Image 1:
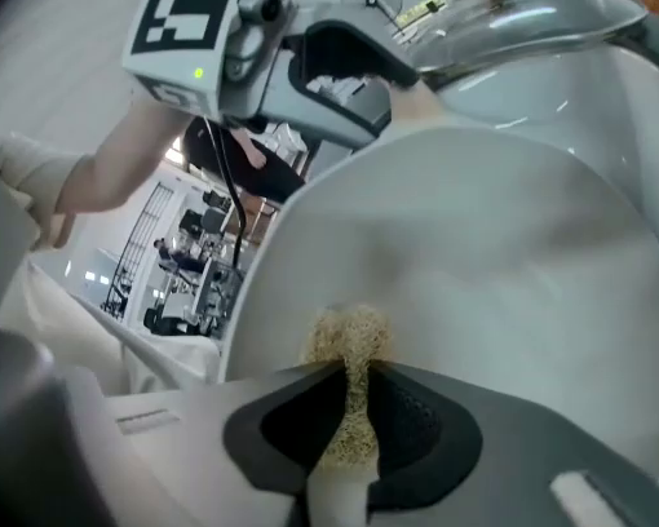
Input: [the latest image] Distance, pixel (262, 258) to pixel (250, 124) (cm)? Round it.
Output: 11
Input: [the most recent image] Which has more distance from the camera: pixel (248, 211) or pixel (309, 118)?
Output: pixel (248, 211)
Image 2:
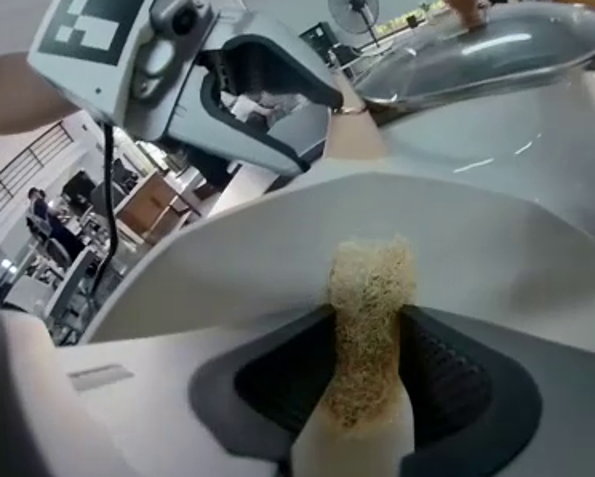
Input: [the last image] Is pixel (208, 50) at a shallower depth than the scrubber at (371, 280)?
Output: no
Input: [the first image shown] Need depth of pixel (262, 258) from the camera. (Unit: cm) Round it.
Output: 11
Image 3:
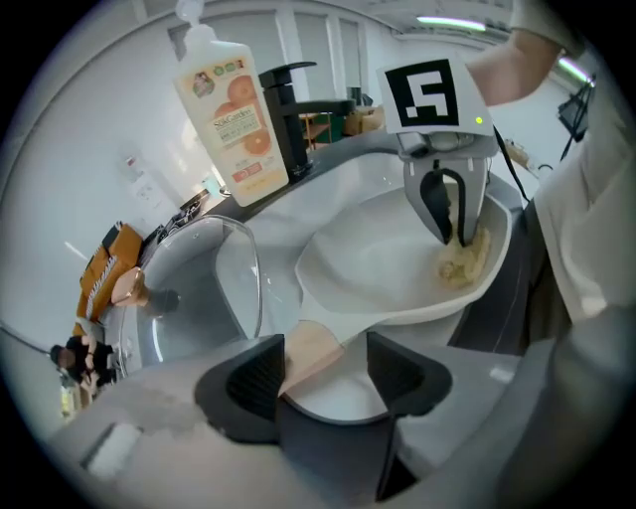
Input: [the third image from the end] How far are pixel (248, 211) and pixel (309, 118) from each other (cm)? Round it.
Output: 339
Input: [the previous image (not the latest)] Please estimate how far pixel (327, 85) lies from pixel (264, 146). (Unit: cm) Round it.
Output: 6
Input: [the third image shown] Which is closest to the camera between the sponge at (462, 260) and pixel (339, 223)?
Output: sponge at (462, 260)
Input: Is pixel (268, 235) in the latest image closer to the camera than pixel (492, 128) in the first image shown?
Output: no
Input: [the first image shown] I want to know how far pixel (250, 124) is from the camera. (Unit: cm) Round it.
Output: 13
